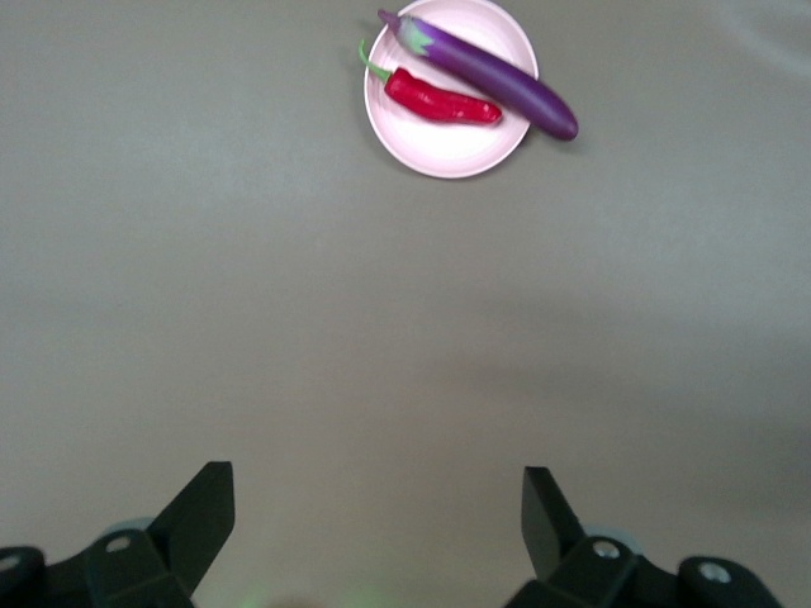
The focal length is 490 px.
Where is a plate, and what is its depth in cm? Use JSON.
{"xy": [440, 151], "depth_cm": 58.5}
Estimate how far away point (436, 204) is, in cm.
60.3
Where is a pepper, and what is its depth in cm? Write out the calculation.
Position in the image: (428, 101)
Edge pixels: (369, 67), (487, 123)
Apparent size = √((487 - 369)² + (123 - 67)²) = 131 px
Actual size ≈ 14.7 cm
Depth = focal length × actual size / apparent size = 490 × 14.7 / 131 = 55.0 cm
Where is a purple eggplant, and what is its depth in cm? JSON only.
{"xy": [488, 72], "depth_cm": 52.8}
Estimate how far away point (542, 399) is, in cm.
64.6
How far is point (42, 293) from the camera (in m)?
0.612
